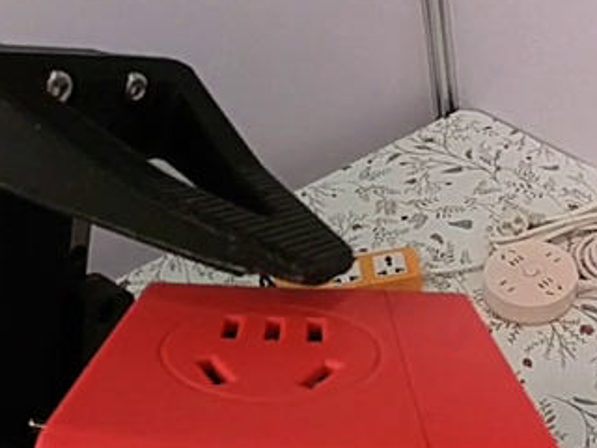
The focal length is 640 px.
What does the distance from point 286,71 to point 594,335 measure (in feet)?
1.725

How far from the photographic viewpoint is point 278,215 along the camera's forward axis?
0.108 m

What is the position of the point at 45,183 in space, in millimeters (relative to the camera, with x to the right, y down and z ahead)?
(-43, -7, 102)

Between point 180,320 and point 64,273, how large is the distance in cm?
7.9

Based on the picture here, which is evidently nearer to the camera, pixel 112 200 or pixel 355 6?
pixel 112 200

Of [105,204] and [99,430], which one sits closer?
[99,430]

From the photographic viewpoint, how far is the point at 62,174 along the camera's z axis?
0.330ft

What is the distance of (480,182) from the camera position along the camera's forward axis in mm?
816

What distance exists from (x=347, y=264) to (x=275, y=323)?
16mm

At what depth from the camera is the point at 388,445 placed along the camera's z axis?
66 mm

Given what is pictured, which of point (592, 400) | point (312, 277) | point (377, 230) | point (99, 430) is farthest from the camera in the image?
point (377, 230)

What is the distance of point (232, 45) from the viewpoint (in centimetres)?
80.1

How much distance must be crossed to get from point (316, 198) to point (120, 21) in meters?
0.348

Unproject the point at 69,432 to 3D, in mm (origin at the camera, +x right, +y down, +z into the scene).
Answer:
(-25, 23, 65)

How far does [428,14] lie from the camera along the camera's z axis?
3.009 ft

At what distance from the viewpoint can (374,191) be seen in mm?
851

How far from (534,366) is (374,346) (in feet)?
1.769

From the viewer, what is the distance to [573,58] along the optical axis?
0.735 metres

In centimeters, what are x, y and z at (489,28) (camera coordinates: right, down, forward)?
(27.3, -27.5, 84.9)

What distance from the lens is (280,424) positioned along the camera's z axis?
0.070 metres

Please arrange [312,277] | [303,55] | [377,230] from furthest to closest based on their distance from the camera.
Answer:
[303,55] > [377,230] > [312,277]

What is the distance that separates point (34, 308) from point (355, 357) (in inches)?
4.09

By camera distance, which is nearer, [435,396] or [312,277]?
[435,396]
